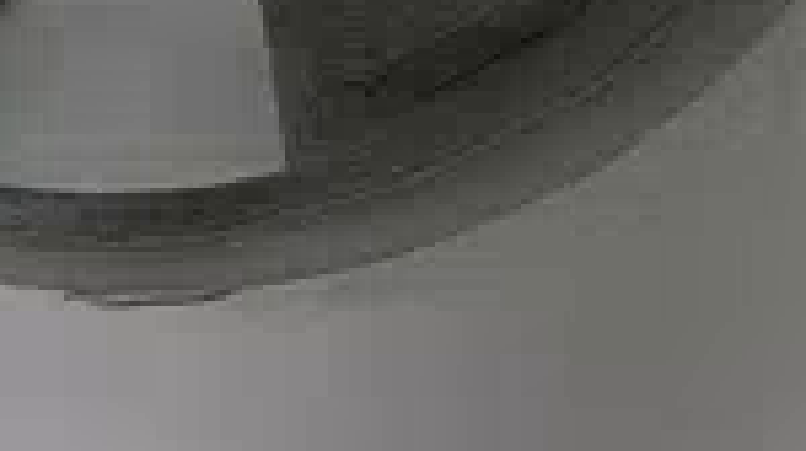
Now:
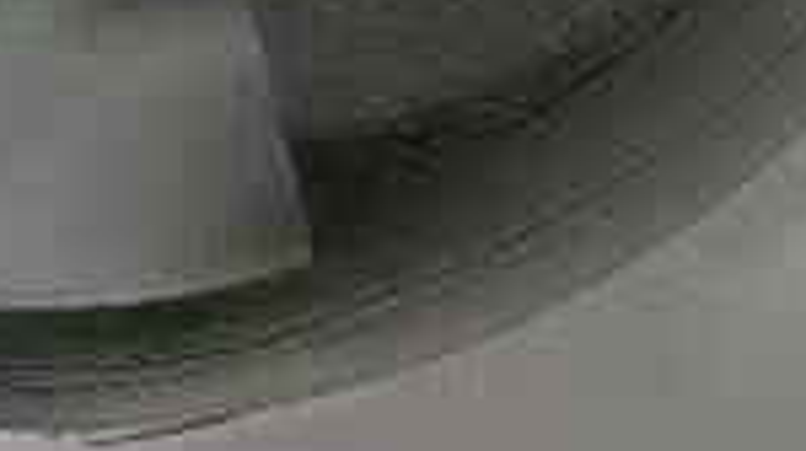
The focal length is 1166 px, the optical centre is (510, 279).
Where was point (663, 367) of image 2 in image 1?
[568, 294]
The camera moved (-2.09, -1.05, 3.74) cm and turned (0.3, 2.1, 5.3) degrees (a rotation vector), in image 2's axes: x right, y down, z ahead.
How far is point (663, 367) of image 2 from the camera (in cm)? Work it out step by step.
Match in image 1: (568, 294)
Lens distortion: small
Corrected for the turn = (568, 294) rotated by (-0.3, -2.1, -5.3) degrees = (527, 297)
Shift in x = 527 - 663 = -136 px
Pixels from centre = 527 - 510 = 17 px
Depth = (focal length * move right - pixels from centre * move ahead) / shift = (1166 * (-2.09) - 17 * 3.74) / (-136) = (-2436.94 - 63.58) / (-136) = -2500.52 / (-136) = 18.4 cm
